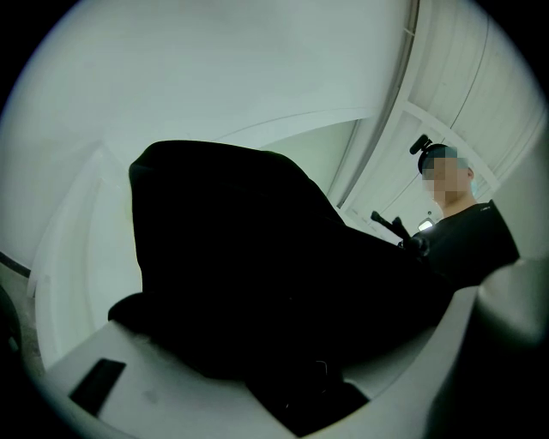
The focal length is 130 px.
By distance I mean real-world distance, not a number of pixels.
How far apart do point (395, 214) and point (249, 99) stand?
2.347 meters

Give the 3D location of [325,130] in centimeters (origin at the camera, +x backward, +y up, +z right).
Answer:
(-89.5, 71.5, 40.6)

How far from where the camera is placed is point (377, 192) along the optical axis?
165.0cm

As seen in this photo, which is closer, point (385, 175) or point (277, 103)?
point (277, 103)

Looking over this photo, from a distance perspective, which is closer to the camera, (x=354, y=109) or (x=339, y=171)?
(x=354, y=109)

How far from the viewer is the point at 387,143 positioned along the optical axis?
3.419 ft

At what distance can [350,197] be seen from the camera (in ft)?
6.240

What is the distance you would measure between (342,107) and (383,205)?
176.3 cm

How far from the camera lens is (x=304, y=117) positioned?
0.496 meters

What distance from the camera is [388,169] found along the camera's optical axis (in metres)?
1.336

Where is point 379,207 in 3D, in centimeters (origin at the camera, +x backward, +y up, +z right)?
(-175.4, 18.8, 167.4)

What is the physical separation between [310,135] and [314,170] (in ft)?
1.447

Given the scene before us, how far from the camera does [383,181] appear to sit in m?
1.489

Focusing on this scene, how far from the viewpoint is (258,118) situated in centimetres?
39.1

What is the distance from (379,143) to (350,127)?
405 millimetres

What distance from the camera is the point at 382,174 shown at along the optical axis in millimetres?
1446

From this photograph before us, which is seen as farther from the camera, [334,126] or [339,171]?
[339,171]

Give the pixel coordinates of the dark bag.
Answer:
(258, 283)
